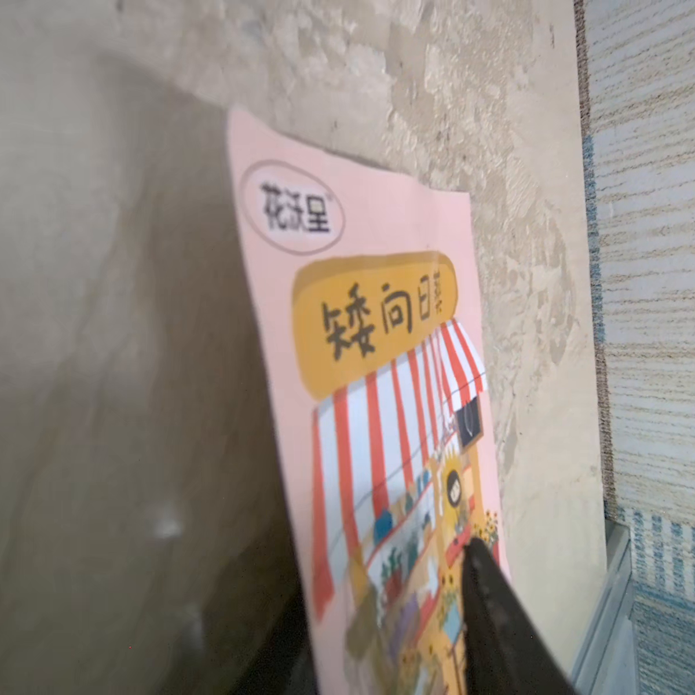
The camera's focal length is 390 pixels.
offset fingertips→the pink seed bag @ <379, 361>, gripper frame, all three axes
Report lengths in centimeters. Round it.
Answer:
1 centimeter to the left, 5 centimeters up and 1 centimeter forward to reach the pink seed bag @ <379, 361>.
